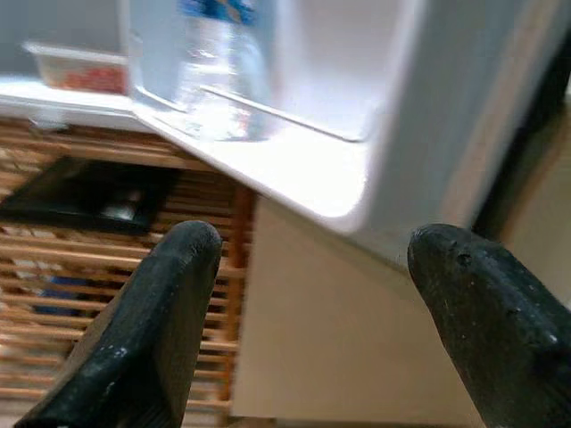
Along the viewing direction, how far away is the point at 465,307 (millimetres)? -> about 76 mm
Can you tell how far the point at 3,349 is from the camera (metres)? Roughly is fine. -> about 0.88 m
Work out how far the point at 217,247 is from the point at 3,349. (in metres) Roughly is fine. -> about 1.08 m
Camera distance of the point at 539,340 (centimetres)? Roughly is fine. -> about 6 cm
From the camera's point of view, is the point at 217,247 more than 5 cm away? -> yes
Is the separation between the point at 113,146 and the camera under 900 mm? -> yes
